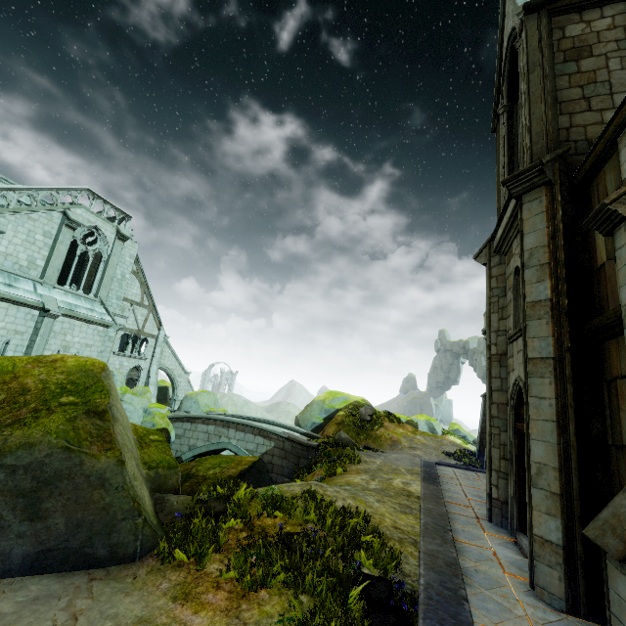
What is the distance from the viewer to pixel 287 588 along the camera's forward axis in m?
4.94

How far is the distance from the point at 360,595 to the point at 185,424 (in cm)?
1968

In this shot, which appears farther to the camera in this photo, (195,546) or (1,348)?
(1,348)

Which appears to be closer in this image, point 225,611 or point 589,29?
point 225,611

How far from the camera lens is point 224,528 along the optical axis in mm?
6031

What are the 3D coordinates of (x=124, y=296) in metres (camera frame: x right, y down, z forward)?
(-15.73, -1.35, 26.16)

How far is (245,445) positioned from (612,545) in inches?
737

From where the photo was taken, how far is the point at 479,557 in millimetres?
6688

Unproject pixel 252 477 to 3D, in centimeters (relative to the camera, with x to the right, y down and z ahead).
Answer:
(-194, 531, 1009)

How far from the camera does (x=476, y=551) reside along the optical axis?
22.8ft

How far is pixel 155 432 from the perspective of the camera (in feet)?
31.6

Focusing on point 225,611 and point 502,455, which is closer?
point 225,611

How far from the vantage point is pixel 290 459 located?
61.7ft

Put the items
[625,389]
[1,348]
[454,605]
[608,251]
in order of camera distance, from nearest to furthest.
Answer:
[454,605]
[625,389]
[608,251]
[1,348]

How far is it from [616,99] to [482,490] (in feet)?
43.9

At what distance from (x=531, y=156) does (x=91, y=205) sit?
76.4 feet

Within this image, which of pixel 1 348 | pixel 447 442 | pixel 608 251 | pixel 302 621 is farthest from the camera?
pixel 447 442

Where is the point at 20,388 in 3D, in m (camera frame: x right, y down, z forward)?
(-6.30, 1.63, 6.73)

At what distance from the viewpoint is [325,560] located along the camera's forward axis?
527 cm

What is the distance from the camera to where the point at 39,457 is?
219 inches

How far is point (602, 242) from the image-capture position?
6375mm

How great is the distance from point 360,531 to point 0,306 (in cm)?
1909

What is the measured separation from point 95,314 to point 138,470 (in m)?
16.1
